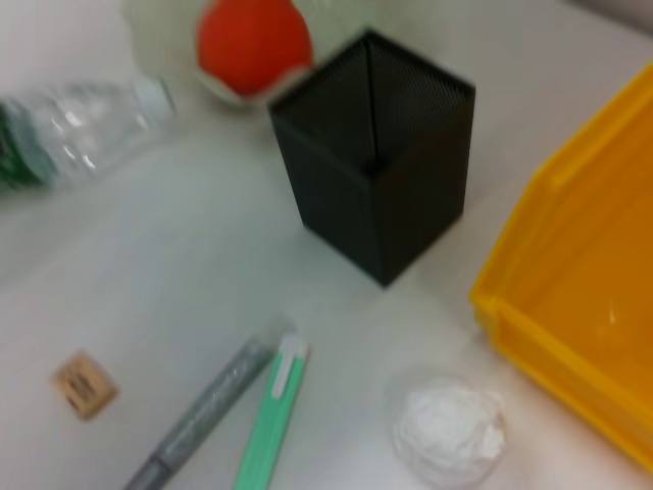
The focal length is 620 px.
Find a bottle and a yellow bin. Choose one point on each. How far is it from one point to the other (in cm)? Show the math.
Bottle: at (66, 133), depth ~ 41.8 cm
Yellow bin: at (563, 290), depth ~ 34.7 cm
Difference across the image ~ 32.3 cm
Depth difference = 41.8 - 34.7 = 7.1 cm
Total distance = sqrt(difference across the image**2 + depth difference**2) = sqrt(32.3**2 + 7.1**2) = 33.1 cm
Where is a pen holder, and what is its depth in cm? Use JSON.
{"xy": [372, 132], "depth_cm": 36.0}
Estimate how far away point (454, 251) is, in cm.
37.0
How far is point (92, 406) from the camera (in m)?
0.338
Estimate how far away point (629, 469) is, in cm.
29.7
